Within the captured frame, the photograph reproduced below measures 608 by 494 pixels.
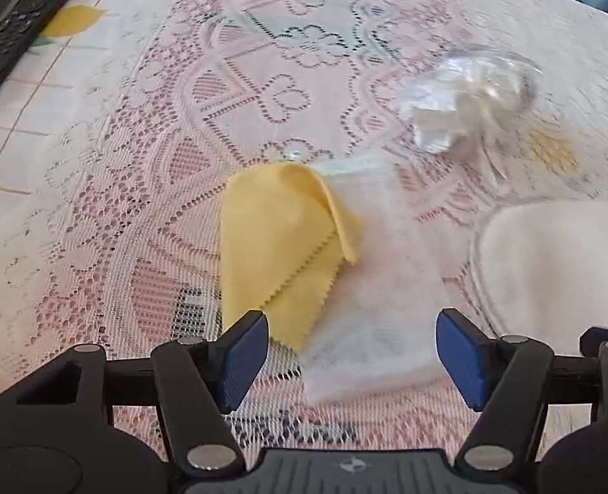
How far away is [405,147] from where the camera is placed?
320 mm

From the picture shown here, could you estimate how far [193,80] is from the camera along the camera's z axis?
1.062ft

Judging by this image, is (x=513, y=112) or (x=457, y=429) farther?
(x=513, y=112)

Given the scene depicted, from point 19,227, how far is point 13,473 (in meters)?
0.240

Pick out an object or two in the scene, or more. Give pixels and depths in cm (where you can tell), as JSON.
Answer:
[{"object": "white mesh pouch", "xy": [381, 290]}, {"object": "remote", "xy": [21, 32], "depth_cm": 31.5}, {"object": "yellow cloth", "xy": [281, 246], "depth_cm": 24.8}]

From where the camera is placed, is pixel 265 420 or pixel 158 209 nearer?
pixel 265 420

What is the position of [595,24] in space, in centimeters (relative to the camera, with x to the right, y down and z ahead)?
(38.4, -29.2, 49.0)

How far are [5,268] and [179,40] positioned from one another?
8.71 inches

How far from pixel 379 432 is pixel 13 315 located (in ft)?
0.670

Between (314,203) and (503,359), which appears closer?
(503,359)

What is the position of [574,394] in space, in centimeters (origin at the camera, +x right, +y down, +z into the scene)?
(5.7, 3.3, 8.6)

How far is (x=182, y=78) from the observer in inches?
12.72

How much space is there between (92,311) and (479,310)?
216mm

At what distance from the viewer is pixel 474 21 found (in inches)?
16.63

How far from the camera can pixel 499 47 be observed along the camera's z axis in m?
0.407

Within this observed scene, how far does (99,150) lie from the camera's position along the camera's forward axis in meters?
0.283

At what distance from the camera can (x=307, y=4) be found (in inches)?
15.39

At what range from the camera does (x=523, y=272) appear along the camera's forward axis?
0.271 metres
